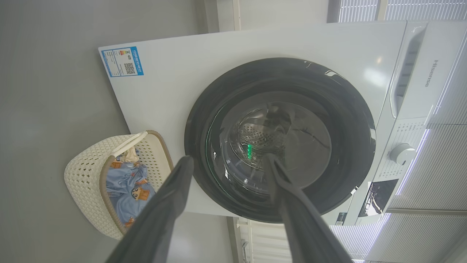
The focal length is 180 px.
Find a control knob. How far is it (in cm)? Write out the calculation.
Location: (401, 153)
Edges: (394, 162), (410, 146)
Apparent size = sqrt((410 - 394)^2 + (162 - 146)^2) = 23 px
Actual size: about 5.3 cm
Depth = focal length * actual size / apparent size = 180 * 5.3 / 23 = 41.5 cm
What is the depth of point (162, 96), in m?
0.478
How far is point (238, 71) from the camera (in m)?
0.390
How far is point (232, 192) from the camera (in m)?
0.564
